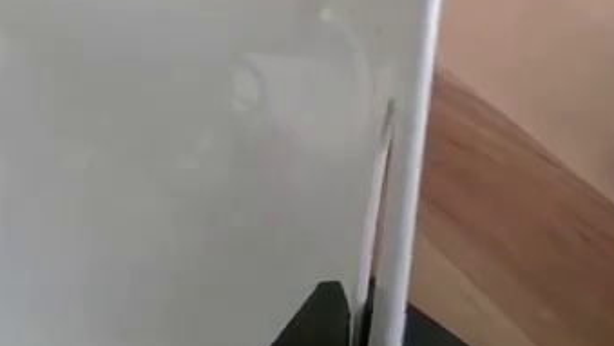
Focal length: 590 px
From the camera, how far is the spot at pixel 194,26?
roughly 202 mm
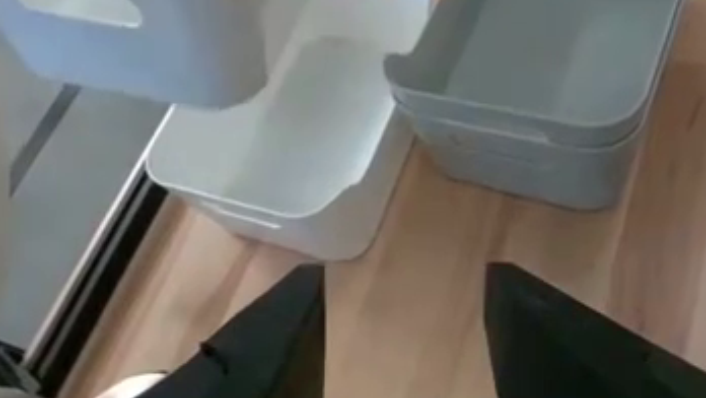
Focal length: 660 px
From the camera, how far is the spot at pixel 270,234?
roughly 428 mm
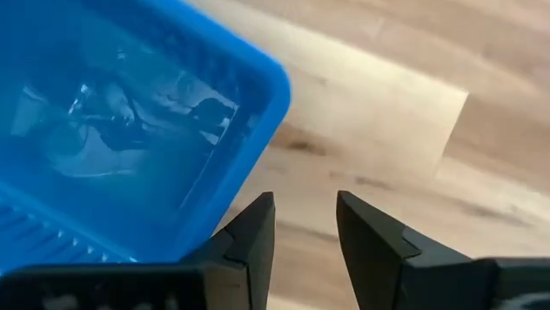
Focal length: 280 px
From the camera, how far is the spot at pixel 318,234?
roughly 147 mm
